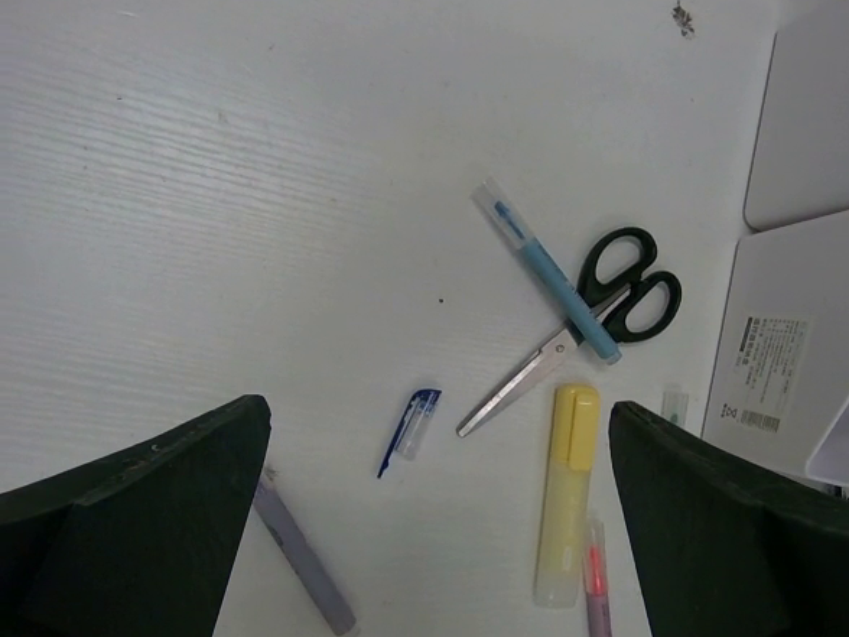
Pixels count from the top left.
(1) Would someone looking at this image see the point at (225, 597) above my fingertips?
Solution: No
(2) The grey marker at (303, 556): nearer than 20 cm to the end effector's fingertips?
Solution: Yes
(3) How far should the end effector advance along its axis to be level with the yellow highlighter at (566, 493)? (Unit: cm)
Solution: 4.7 cm
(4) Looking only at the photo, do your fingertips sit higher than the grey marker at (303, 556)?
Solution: Yes
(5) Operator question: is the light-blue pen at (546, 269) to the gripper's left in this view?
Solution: No
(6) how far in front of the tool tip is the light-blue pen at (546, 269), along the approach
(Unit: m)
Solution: 0.134 m
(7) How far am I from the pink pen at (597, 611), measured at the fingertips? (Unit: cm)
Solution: 22.2 cm
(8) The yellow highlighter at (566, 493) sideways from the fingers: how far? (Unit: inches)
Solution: Right 2.5 in
